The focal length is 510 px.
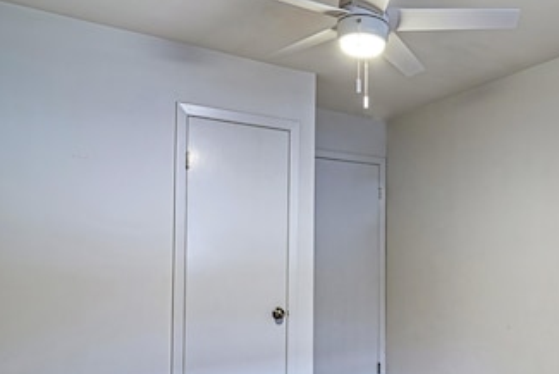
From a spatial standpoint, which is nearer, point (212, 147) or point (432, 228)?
point (212, 147)

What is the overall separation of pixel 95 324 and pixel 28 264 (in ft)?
1.35

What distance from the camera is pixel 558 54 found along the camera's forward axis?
276 cm

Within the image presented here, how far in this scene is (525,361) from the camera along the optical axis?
110 inches

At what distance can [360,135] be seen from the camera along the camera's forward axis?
429cm

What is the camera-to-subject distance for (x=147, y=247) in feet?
9.32

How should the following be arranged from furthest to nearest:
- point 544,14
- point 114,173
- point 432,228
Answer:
1. point 432,228
2. point 114,173
3. point 544,14

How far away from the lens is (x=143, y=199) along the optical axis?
9.42 ft

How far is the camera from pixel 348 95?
3.81 metres

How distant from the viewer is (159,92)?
9.77 ft

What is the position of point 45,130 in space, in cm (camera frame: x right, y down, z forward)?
(-108, -25, 273)

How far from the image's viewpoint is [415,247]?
3909mm

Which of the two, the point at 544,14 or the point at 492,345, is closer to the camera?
the point at 544,14

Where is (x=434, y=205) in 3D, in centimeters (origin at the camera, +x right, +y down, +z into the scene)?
(119, 14, 375)

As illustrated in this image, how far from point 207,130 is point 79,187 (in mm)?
723

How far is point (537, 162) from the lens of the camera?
288 cm

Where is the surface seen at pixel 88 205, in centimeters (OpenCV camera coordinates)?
(-92, 11, 276)

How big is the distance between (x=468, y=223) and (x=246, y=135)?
5.26 ft

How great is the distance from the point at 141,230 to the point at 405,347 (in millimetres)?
2289

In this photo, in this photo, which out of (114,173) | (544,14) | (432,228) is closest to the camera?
(544,14)

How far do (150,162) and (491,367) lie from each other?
7.97 feet

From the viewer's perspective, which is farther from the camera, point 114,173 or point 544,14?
point 114,173

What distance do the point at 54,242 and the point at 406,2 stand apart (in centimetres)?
201
